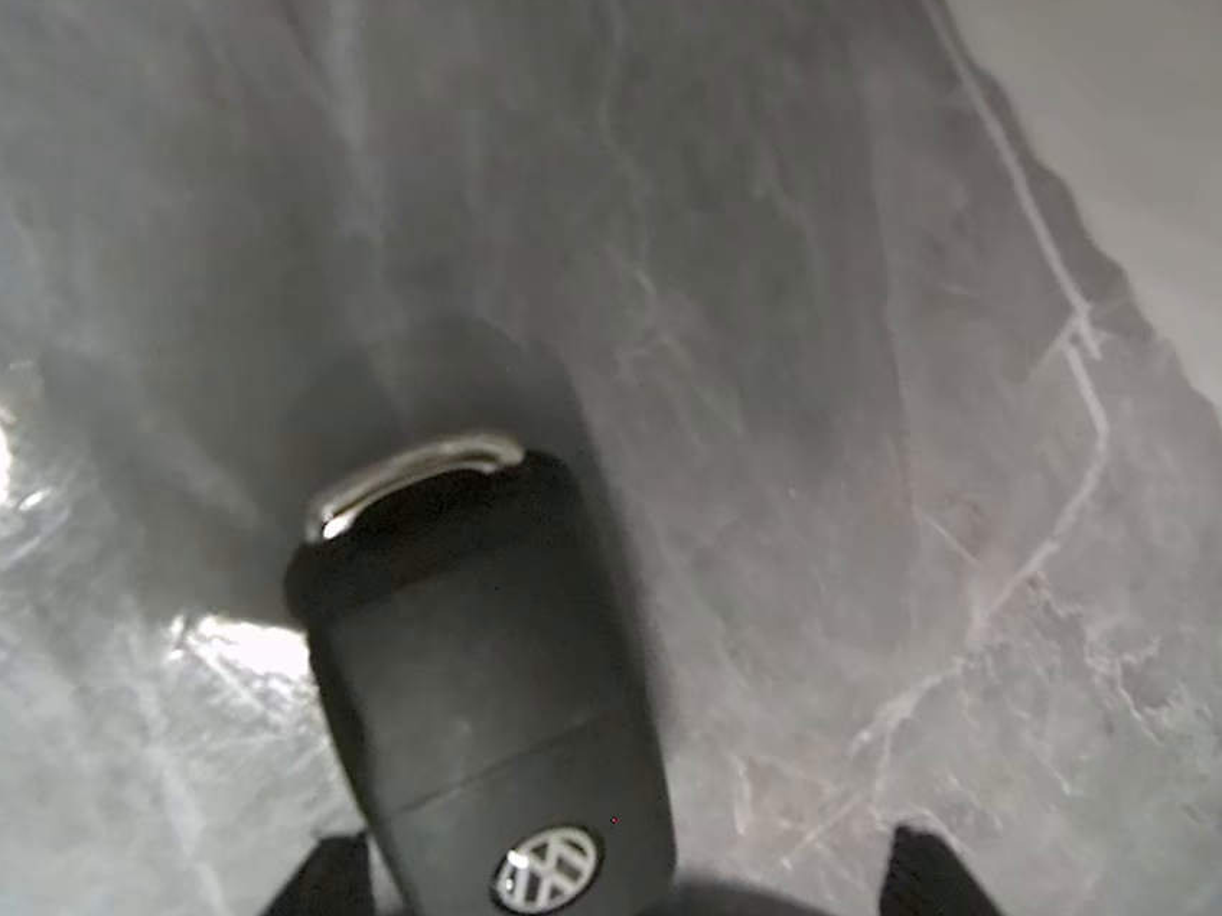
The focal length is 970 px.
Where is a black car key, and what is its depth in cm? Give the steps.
Position in the image: (484, 698)
Endpoints: (339, 755), (631, 658)
Apparent size = sqrt((631 - 339)^2 + (755 - 658)^2) = 308 px
True size: about 3.1 cm
Distance = focal length * true size / apparent size = 970 * 3.1 / 308 = 9.8 cm
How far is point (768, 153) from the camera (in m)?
0.11
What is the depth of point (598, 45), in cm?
9.8
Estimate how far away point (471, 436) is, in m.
0.11
